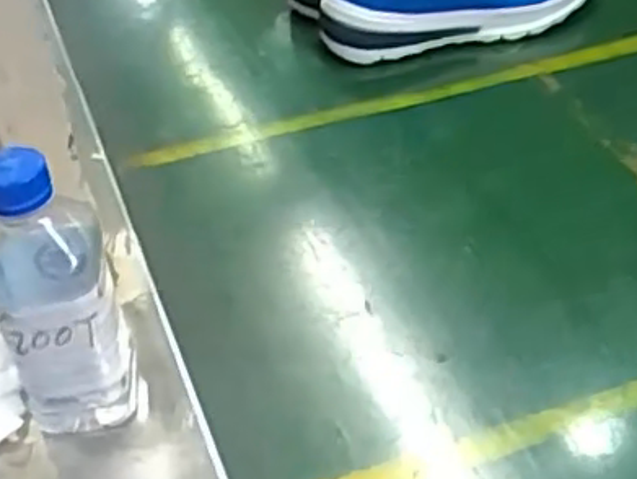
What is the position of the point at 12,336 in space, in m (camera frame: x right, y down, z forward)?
(-0.149, 0.047, 0.458)

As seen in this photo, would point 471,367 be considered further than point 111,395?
Yes

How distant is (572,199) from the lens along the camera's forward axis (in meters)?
0.645

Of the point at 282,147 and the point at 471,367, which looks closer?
the point at 471,367

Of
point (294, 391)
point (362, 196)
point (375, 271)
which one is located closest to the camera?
point (294, 391)

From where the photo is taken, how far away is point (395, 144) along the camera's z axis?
28.95 inches

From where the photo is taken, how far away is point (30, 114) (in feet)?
1.624

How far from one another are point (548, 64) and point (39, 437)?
532 mm

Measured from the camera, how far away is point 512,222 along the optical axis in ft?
2.073

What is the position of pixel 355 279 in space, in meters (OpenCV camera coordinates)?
(0.024, 0.026, 0.614)

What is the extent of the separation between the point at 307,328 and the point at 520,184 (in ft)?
0.617

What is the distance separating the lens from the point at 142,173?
0.715 m

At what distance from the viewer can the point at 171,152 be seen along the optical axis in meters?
0.733

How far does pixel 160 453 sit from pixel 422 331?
184 millimetres

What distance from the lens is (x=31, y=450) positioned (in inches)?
19.72

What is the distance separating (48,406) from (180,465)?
0.076 metres

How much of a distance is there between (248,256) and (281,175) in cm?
10.8

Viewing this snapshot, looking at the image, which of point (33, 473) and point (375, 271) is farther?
point (375, 271)

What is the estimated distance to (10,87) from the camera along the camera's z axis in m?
0.482

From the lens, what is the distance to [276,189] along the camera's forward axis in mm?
689

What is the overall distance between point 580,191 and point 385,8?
0.255 metres

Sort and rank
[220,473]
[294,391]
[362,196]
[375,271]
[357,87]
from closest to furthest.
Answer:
[220,473] < [294,391] < [375,271] < [362,196] < [357,87]

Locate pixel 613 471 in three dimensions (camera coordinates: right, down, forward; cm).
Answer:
(15.3, 12.1, 49.5)
